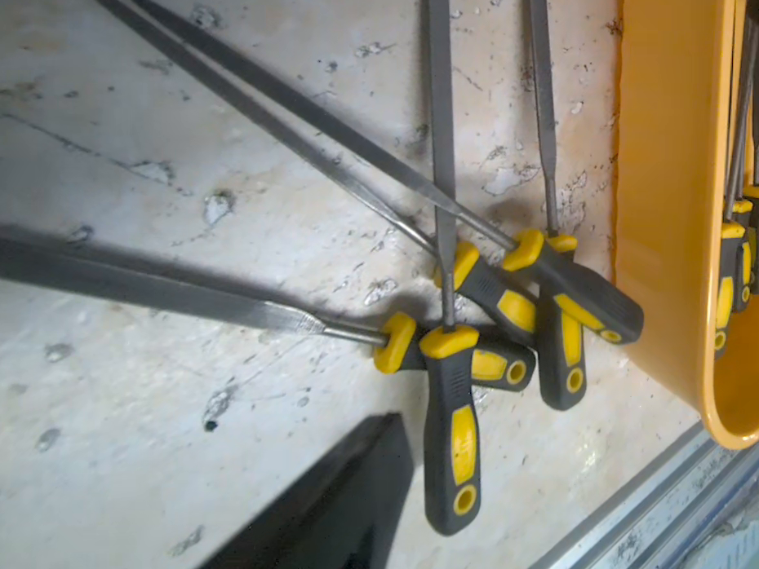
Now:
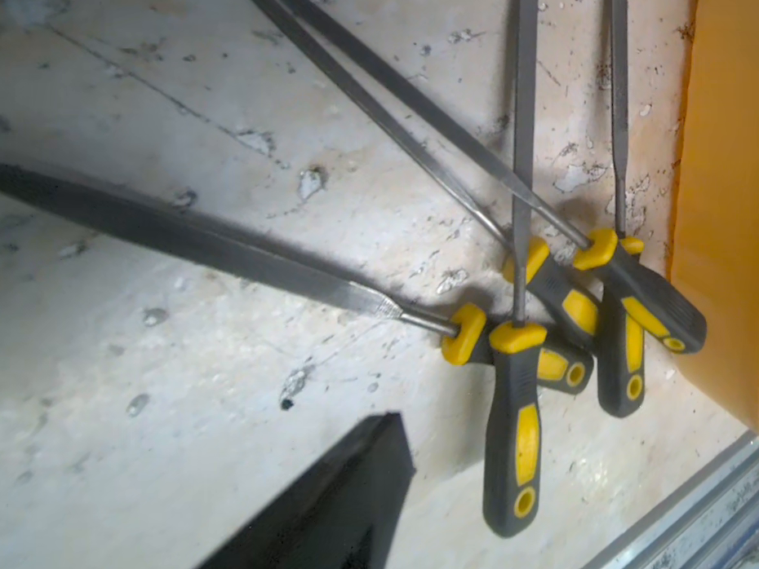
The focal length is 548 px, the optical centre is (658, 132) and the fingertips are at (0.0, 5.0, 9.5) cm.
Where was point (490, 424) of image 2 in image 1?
[427, 427]
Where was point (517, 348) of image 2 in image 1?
[448, 352]
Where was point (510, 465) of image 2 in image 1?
[447, 465]
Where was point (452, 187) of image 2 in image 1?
[370, 200]
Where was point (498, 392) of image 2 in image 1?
[432, 396]
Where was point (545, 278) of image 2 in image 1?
[477, 281]
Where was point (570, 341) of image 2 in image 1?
[511, 339]
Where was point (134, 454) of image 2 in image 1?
[48, 488]
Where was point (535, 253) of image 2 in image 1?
[464, 259]
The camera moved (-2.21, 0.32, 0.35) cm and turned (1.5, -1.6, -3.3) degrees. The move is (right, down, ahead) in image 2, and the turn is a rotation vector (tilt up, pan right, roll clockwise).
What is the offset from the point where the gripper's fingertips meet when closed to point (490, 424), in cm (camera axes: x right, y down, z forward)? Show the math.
Match in image 1: (427, 427)
Lens distortion: small
With the camera's turn undone = (427, 427) rotated by (-1.5, 1.6, 3.3) degrees = (425, 429)
Parallax in x = 425 − 490 = -65 px
Pixels from centre = 425 − 658 = -233 px
Depth = (focal length × move right − pixels from centre × move ahead) ÷ parallax = (548 × (-2.21) − (-233) × 0.35) ÷ (-65) = (-1211.08 − (-81.55)) ÷ (-65) = -1129.53 ÷ (-65) = 17.4 cm
Right of the camera ≈ -5.3 cm
Down from the camera ≈ 8.7 cm
Offset = (right, down, depth) − fingertips = (-5.3, 8.7, 17.4) − (0.0, 5.0, 9.5) = (-5.3, 3.7, 7.9) cm
Between the fingers? no
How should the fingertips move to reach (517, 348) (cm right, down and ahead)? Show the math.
Match in image 1: (448, 352)
Lens distortion: small
With the camera's turn undone = (448, 352) rotated by (-1.5, 1.6, 3.3) degrees = (451, 354)
Parallax in x = 451 − 517 = -66 px
Pixels from centre = 451 − 658 = -207 px
Depth = (focal length × move right − pixels from centre × move ahead) ÷ parallax = (548 × (-2.21) − (-207) × 0.35) ÷ (-66) = (-1211.08 − (-72.45)) ÷ (-66) = -1138.63 ÷ (-66) = 17.3 cm
Right of the camera ≈ -4.4 cm
Down from the camera ≈ 6.4 cm
Offset = (right, down, depth) − fingertips = (-4.4, 6.4, 17.3) − (0.0, 5.0, 9.5) = (-4.4, 1.4, 7.8) cm
Between the fingers? no
